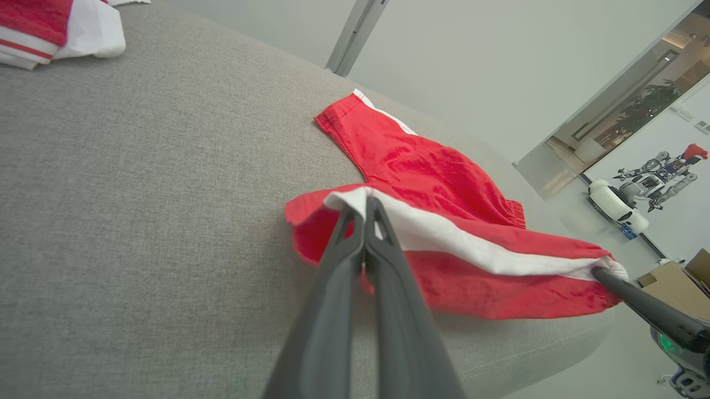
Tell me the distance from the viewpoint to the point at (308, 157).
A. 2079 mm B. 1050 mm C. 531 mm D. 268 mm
D. 268 mm
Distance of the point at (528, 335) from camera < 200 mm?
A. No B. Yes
A. No
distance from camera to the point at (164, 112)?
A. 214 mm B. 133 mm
A. 214 mm
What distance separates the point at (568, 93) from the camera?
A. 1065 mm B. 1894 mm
A. 1065 mm
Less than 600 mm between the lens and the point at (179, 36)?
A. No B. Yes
B. Yes
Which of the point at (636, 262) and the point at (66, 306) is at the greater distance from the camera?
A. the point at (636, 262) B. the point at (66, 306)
A. the point at (636, 262)
